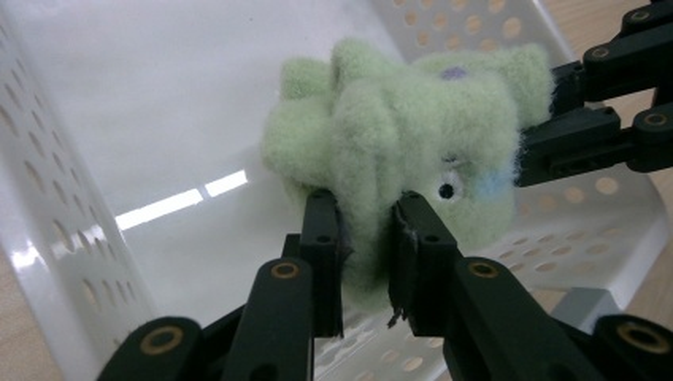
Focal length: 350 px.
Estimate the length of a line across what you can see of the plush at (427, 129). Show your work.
Real size ≈ 8.5 cm
Edge pixels: (299, 203), (547, 61)
Size in pixels = √((547 - 299)² + (203 - 61)²) = 286 px
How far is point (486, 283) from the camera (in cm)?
6.3
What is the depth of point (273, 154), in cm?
9.6
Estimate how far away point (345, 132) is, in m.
0.09
